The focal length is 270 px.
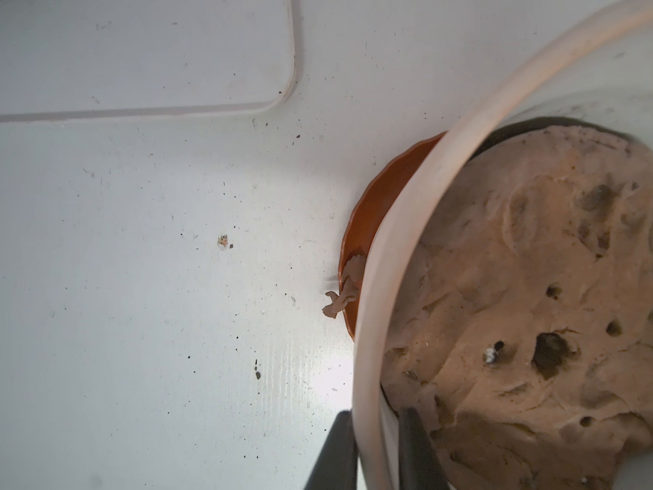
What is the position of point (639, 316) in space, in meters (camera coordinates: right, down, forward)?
(0.124, 0.026, 0.096)

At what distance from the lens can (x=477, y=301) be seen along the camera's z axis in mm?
101

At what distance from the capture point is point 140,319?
0.23 m

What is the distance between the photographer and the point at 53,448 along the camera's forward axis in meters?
0.26

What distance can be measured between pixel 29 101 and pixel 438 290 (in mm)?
299

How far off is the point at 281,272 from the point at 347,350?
0.255 ft

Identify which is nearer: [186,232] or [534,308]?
[534,308]

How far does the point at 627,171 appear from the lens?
92 mm

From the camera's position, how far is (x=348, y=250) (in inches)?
7.86

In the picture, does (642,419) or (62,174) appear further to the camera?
(62,174)

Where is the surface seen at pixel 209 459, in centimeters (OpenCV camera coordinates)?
(-9.9, 17.3, 23.8)

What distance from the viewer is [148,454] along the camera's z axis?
24.3 centimetres

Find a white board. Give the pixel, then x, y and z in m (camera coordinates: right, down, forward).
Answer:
(114, 54), at (-0.147, -0.124, 0.210)

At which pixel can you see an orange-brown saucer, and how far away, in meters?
[368,211], 0.197 meters

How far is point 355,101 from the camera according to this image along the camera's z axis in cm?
19.7

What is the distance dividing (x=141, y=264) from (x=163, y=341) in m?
0.06

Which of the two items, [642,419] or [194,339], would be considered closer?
[642,419]

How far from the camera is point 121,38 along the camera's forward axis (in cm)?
20.9

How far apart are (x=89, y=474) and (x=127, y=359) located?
110 millimetres
